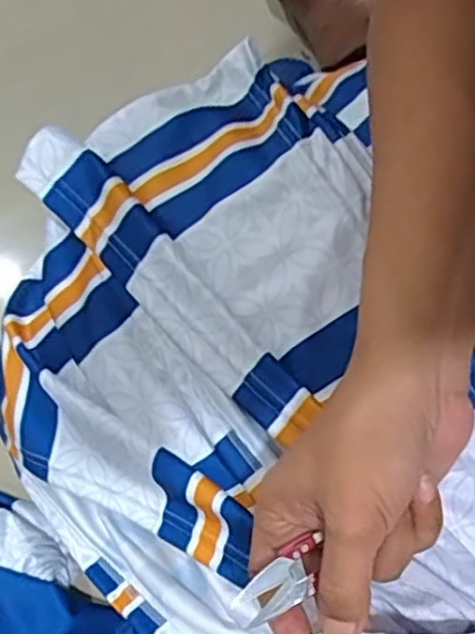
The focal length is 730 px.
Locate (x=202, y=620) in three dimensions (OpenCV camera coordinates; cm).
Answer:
(-2.3, 19.3, 44.0)

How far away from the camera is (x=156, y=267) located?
1.564ft

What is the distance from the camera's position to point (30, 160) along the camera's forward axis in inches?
20.55

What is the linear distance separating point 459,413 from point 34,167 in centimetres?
33.5

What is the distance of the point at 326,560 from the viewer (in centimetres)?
30.8

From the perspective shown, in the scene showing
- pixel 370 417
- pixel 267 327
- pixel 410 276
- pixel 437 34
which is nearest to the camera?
pixel 370 417

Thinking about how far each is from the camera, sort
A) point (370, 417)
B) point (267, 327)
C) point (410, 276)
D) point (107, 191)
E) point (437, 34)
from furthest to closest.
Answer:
1. point (107, 191)
2. point (267, 327)
3. point (437, 34)
4. point (410, 276)
5. point (370, 417)

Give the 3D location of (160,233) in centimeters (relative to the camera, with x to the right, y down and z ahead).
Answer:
(-4.8, -4.8, 48.6)

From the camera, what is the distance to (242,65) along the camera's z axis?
552mm

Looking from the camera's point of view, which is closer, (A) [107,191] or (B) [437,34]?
(B) [437,34]

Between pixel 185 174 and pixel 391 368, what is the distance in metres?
0.24

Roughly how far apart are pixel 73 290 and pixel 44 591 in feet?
0.77

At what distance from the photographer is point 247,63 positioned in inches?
21.66

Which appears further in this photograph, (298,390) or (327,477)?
(298,390)

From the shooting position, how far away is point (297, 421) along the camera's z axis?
16.59 inches

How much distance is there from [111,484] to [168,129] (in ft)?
0.81

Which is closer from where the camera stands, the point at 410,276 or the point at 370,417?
the point at 370,417

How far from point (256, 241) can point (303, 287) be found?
0.141ft

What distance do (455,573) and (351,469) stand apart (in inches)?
4.37

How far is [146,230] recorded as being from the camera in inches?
19.36

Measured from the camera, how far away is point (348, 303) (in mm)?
436

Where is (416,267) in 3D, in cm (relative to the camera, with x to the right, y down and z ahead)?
(8.2, -2.0, 34.2)

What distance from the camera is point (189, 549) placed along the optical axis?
461 millimetres
